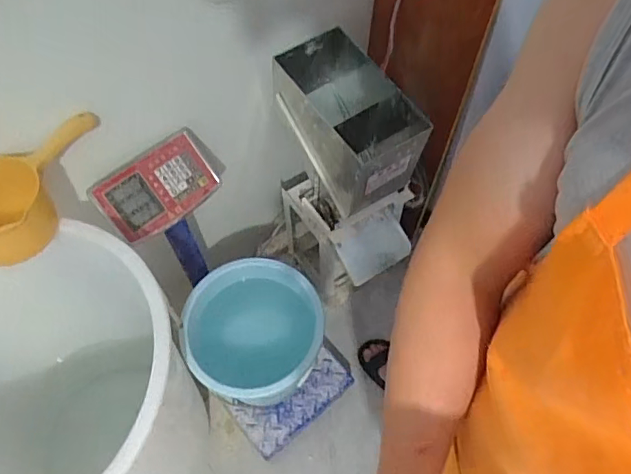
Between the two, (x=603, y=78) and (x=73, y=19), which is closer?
(x=603, y=78)

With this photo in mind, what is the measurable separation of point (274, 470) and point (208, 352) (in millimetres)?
381

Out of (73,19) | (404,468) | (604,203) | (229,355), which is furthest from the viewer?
(229,355)

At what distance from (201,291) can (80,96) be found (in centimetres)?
52.0

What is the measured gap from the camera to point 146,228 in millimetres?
1071

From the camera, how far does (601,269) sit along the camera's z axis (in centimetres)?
25.7

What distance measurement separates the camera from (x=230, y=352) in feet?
4.22

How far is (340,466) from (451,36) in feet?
3.59

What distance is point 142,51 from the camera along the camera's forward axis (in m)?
1.08

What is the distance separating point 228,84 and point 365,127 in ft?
1.20

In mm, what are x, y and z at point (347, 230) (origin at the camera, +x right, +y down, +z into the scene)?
(80, -17, 1325)

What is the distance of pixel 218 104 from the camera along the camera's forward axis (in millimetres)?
1330

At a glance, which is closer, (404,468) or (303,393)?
(404,468)

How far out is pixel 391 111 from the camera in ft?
3.76

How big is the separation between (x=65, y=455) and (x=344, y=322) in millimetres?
831

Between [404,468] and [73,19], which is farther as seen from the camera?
[73,19]

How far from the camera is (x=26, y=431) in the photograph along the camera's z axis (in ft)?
4.06

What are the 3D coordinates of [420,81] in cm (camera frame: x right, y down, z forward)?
(25.5, -38.1, 126.5)

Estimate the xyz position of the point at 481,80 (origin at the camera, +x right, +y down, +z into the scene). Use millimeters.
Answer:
(381, -364, 1201)

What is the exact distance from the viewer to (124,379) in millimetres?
1381

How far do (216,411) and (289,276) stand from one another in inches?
17.52

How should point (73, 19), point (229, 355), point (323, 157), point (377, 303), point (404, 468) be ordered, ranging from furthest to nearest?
point (377, 303) > point (229, 355) > point (323, 157) > point (73, 19) > point (404, 468)

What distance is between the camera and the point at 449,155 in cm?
134.6
